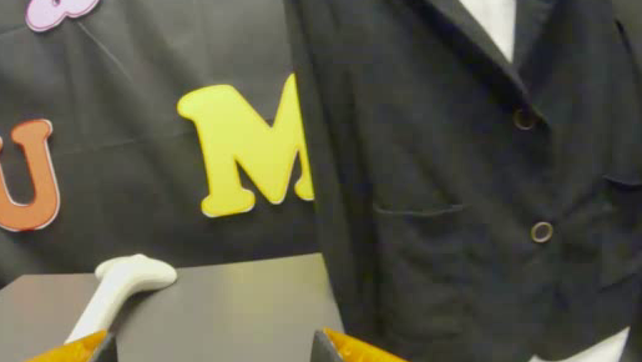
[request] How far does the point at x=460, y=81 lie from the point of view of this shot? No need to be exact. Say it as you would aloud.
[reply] Three hundred sixty-four millimetres
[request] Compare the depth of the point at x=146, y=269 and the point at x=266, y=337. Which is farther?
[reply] The point at x=146, y=269
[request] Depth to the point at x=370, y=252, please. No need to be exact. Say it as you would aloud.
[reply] Four hundred forty millimetres
